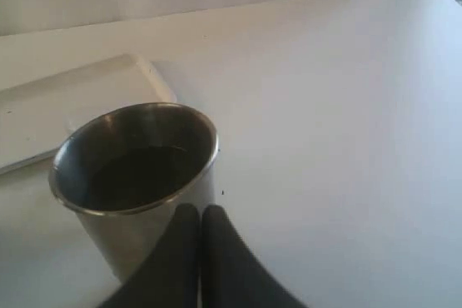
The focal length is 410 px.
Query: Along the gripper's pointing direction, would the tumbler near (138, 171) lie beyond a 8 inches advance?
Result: Nope.
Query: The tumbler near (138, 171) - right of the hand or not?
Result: Nope.
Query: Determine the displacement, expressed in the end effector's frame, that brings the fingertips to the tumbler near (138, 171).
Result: Left 1.4 inches / down 1.5 inches / forward 5.4 inches.
